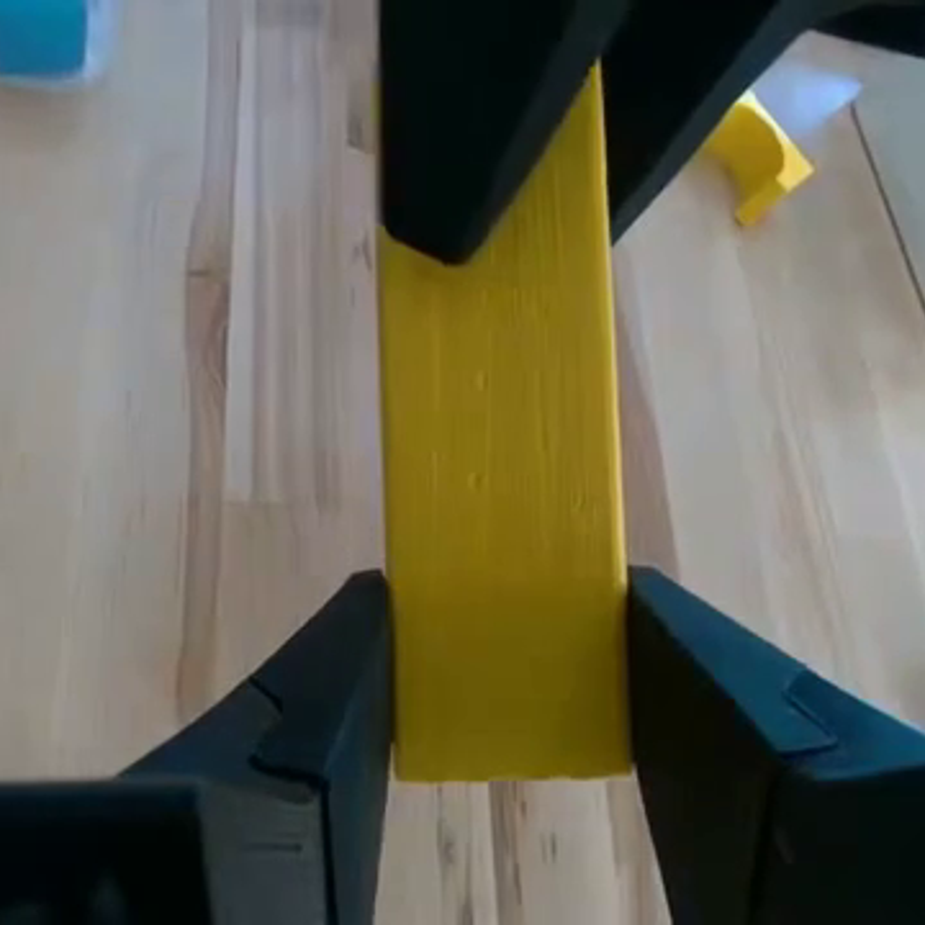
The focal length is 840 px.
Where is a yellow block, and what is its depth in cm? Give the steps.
Location: (494, 330)
Opposite edges: (385, 434), (616, 423)
Apparent span = √((616 − 385)² + (434 − 423)²) = 231 px
True span ≈ 2.8 cm
Distance = focal length × true span ÷ apparent span = 840 × 2.8 ÷ 231 = 10.2 cm
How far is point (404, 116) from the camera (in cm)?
9.1
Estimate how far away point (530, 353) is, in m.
0.102
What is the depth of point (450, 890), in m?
0.254
